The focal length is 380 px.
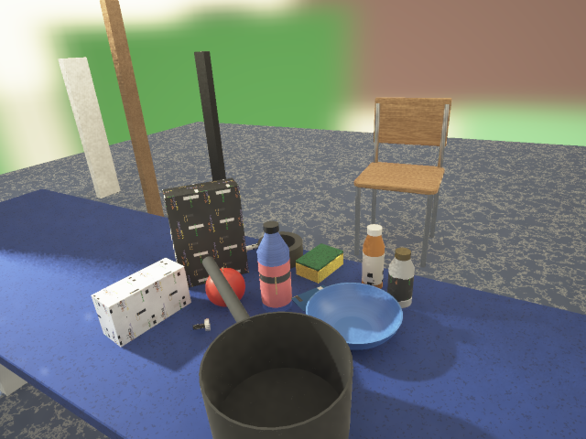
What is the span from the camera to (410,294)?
0.757 metres

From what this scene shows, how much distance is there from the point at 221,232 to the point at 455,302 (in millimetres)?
513

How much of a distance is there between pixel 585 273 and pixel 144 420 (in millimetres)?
2245

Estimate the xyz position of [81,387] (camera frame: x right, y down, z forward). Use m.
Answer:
(-0.344, 0.274, 0.620)

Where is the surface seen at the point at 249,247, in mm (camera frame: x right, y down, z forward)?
(-115, 74, 1002)

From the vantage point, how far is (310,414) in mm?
549

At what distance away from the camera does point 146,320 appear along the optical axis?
0.730m

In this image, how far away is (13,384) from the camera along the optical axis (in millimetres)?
1448

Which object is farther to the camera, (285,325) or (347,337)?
(347,337)

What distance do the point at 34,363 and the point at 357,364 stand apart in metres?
0.567

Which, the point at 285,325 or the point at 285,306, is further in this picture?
the point at 285,306

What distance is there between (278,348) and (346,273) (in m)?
0.318

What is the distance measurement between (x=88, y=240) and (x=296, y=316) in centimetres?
80.7

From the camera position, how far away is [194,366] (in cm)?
64.9

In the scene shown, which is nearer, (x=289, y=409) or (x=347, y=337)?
(x=289, y=409)

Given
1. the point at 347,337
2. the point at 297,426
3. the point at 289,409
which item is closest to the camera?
the point at 297,426

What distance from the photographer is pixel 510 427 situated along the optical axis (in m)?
0.520

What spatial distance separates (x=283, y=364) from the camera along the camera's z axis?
24.75 inches

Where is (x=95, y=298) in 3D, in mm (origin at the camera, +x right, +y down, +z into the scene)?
(-357, 143, 688)

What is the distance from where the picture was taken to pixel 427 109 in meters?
2.139

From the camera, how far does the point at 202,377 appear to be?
1.616 ft

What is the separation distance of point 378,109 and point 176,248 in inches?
69.41

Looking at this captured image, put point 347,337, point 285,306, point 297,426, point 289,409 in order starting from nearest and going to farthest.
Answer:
point 297,426 → point 289,409 → point 347,337 → point 285,306
